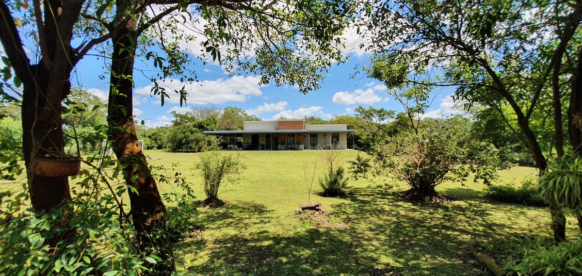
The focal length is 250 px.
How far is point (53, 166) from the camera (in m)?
1.483
